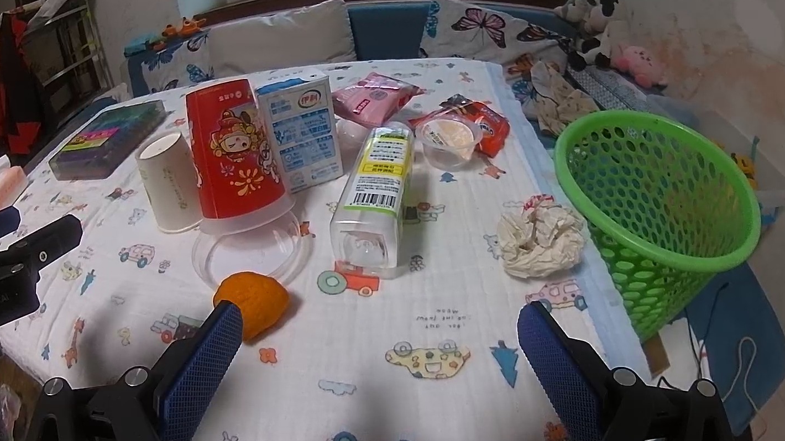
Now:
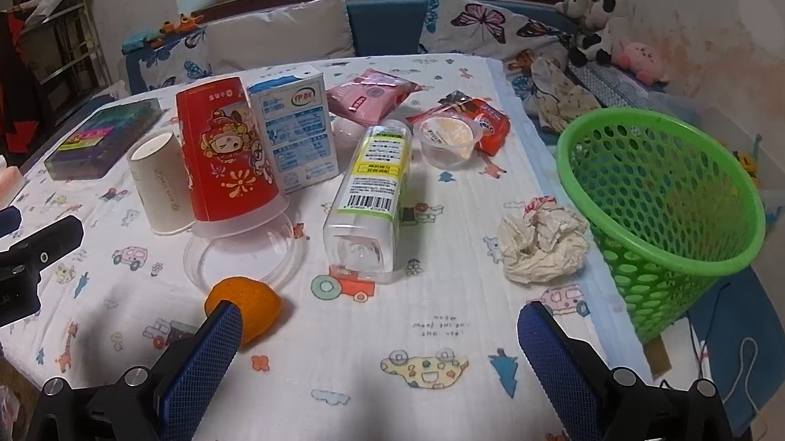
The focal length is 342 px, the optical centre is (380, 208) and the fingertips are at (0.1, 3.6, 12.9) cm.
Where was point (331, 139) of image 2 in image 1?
[336, 141]
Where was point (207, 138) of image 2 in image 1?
[217, 137]
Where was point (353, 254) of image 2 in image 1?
[359, 250]
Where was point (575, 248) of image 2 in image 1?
[572, 244]
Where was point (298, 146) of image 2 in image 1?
[304, 146]
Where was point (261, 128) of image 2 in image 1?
[268, 129]
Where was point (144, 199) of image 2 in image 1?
[151, 198]
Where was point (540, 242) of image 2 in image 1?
[538, 238]
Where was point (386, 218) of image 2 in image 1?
[390, 215]
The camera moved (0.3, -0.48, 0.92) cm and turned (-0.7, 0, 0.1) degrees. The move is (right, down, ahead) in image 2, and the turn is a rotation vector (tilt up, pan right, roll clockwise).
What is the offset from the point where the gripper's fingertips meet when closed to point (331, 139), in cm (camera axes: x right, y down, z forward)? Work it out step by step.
Same point in image 1: (336, 141)
Lens distortion: small
Corrected for the turn = (336, 141) rotated by (0.7, 0, -0.1) degrees = (336, 137)
Parallax in x = 336 - 331 = 5 px, too small to triangulate
Depth ≈ 30.8 cm
Right of the camera = (x - centre x) * depth / focal length = (331 - 380) * 30.8 / 342 = -4.4 cm
Down from the camera = (y - centre y) * depth / focal length = (139 - 208) * 30.8 / 342 = -6.2 cm
From the fingertips = (right, down, depth) - fingertips = (-4.4, -6.2, 30.8) - (0.1, 3.6, 12.9) = (-4.5, -9.8, 17.9) cm
Would the fingertips close on that exact spot? no
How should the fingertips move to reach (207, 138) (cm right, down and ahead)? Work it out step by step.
Same point in image 1: (217, 137)
Lens distortion: too large to triangulate
Depth ≈ 22.4 cm
Right of the camera ≈ -12.7 cm
Down from the camera ≈ -5.1 cm
From the fingertips = (right, down, depth) - fingertips = (-12.7, -5.1, 22.4) - (0.1, 3.6, 12.9) = (-12.8, -8.7, 9.5) cm
Would the fingertips close on that exact spot? no
